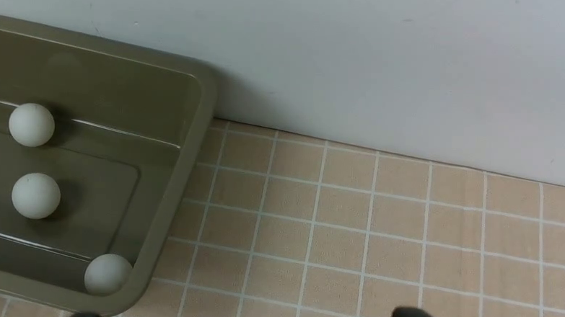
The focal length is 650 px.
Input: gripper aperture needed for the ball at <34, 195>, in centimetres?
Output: 4.0 centimetres
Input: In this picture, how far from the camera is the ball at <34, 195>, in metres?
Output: 0.555 metres
